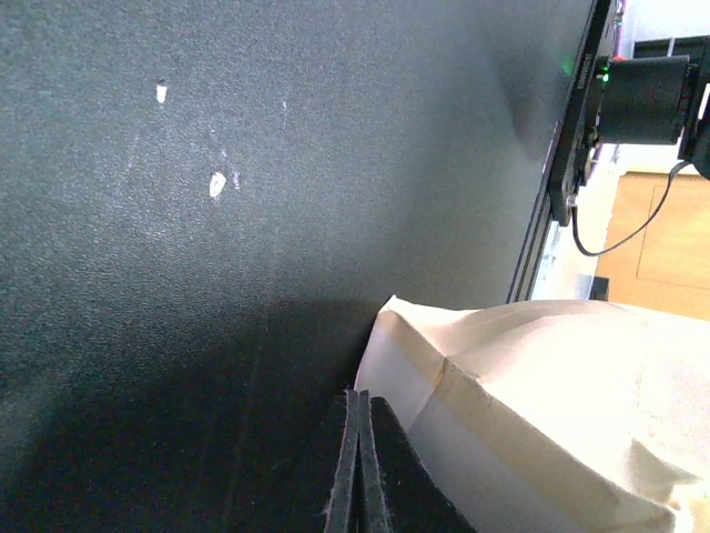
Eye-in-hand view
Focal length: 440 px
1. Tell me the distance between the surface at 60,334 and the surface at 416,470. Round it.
Approximately 5 cm
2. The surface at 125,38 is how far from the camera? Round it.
Approximately 6 cm
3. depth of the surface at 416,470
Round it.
Approximately 6 cm
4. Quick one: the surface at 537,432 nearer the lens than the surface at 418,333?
Yes
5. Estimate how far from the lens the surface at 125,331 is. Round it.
Approximately 7 cm
